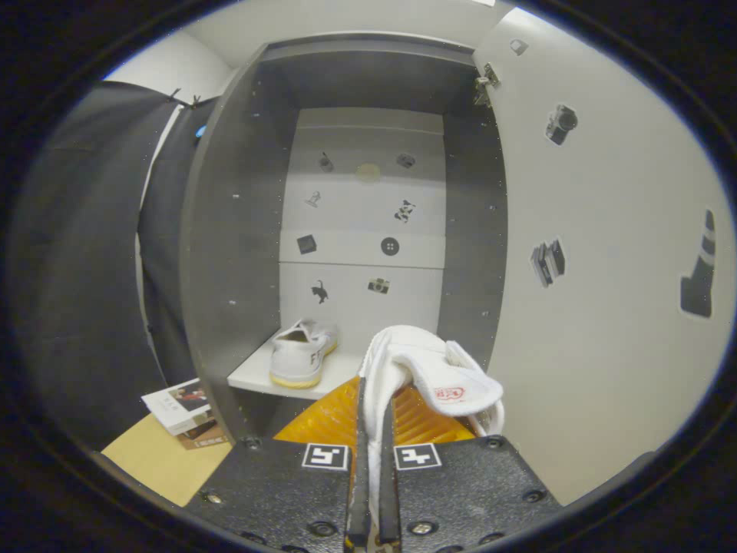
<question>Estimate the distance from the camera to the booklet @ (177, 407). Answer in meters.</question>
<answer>approx. 0.370 m</answer>
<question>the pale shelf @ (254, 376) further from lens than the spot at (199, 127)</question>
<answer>no</answer>
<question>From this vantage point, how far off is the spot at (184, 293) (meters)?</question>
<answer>approx. 0.216 m</answer>
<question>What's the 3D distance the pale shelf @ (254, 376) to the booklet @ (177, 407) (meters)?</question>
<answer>approx. 0.351 m</answer>
